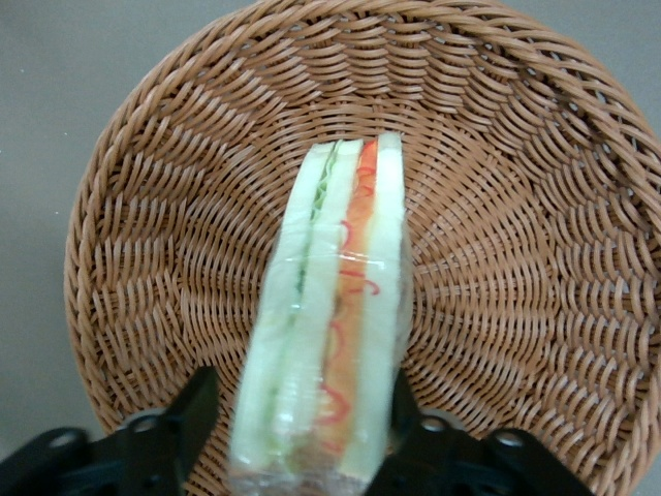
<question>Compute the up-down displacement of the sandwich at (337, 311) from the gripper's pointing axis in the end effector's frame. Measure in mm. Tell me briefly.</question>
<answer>Offset is 38 mm up.</answer>
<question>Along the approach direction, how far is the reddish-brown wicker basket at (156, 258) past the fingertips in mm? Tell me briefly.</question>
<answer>The reddish-brown wicker basket at (156, 258): 75 mm.</answer>
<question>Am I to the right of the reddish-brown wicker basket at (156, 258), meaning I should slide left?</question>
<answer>Yes.</answer>
